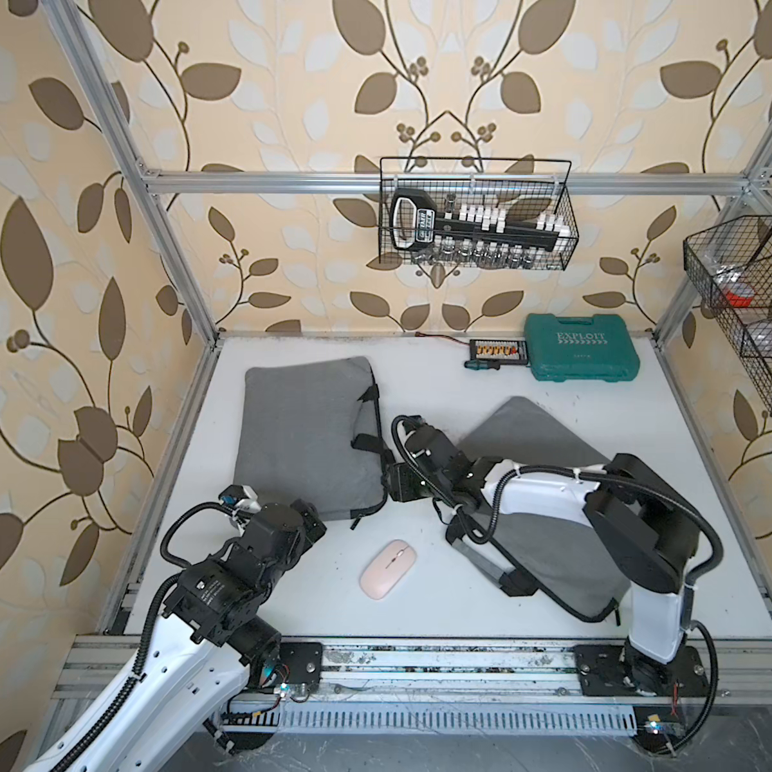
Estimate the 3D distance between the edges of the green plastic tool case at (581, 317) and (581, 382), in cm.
19.2
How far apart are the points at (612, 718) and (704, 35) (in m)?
1.083
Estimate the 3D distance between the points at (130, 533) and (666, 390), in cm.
121.5
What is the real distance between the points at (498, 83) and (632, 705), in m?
1.030
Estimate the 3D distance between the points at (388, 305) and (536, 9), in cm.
65.5
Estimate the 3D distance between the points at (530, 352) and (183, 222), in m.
0.846
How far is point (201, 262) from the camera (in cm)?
110.2
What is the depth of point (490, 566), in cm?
84.4
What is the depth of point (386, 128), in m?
0.871
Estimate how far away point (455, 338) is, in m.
1.223
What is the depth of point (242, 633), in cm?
66.3
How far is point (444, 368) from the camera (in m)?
1.170
